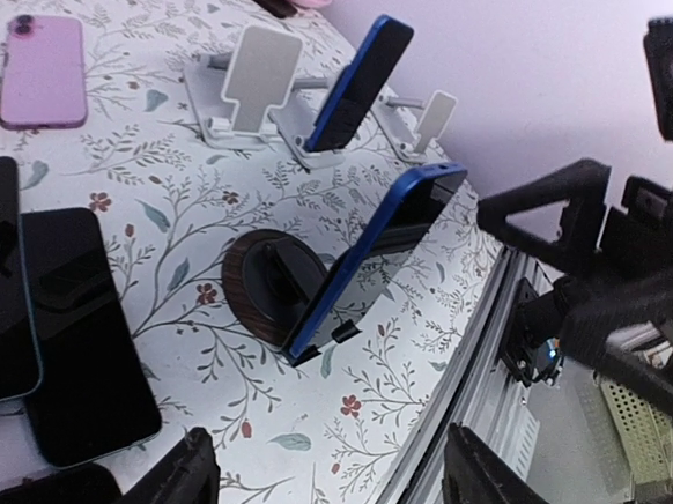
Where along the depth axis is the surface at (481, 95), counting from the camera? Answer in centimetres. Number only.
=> 60.8
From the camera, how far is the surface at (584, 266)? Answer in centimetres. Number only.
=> 19.9
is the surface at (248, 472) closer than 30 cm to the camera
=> Yes.
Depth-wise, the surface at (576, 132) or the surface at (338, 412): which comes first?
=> surface at (338, 412)
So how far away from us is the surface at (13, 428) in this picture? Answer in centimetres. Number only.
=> 13.7
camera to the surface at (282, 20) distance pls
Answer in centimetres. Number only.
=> 52.9
